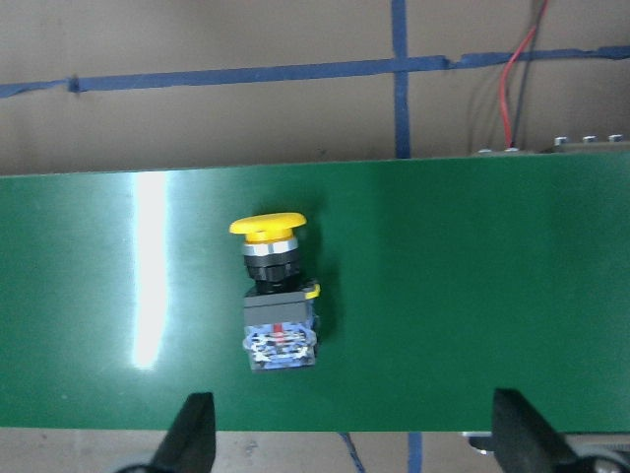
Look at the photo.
* **camera depth of the point at 224,111:** 0.326 meters.
* **the point at 432,39 camera distance:** 0.313 meters.
* **the point at 139,425 z-depth:** 0.264 meters.
* **the point at 382,441 camera distance:** 0.327 meters.
* **the point at 235,435 camera distance:** 0.336 meters.
